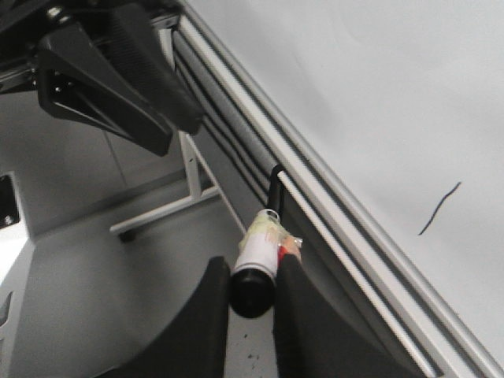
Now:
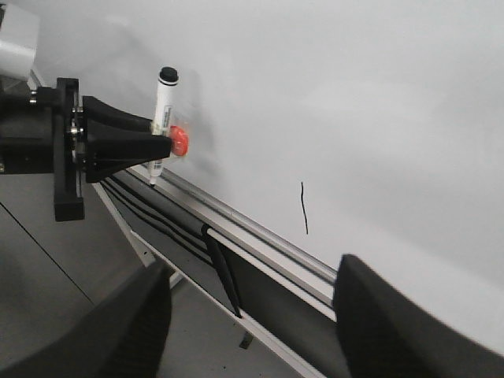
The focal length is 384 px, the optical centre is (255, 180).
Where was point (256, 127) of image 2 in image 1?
[437, 94]
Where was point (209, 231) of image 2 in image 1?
[280, 173]
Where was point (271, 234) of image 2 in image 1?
[365, 213]
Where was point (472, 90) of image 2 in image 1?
out of view
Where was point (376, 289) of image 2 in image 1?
on the gripper
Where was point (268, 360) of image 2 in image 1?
hidden
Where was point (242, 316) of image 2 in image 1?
hidden
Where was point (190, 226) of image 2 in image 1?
[261, 160]
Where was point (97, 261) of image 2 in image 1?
[143, 148]
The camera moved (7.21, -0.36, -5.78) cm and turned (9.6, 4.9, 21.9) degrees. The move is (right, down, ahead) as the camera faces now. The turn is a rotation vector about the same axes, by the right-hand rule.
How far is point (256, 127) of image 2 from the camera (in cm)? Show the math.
Match in image 1: (437, 94)
Lens distortion: small
Without the rotation = (437, 94) rotated by (-9.6, -4.9, -21.9) degrees = (363, 109)
Disparity in x = 363 - 256 = 107 px
Pixels from centre = 363 - 255 = 108 px
Depth = (focal length * move right - pixels from centre * move ahead) / disparity = (384 * 7.21 - 108 * (-5.78)) / 107 = (2768.64 - (-624.24)) / 107 = 3392.88 / 107 = 31.7 cm
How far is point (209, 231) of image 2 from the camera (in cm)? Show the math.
Match in image 1: (280, 173)
Lens distortion: small
Without the rotation = (280, 173) rotated by (-9.6, -4.9, -21.9) degrees = (256, 233)
Disparity in x = 256 - 209 = 47 px
Pixels from centre = 256 - 255 = 1 px
Depth = (focal length * move right - pixels from centre * move ahead) / disparity = (384 * 7.21 - 1 * (-5.78)) / 47 = (2768.64 - (-5.78)) / 47 = 2774.42 / 47 = 59.0 cm
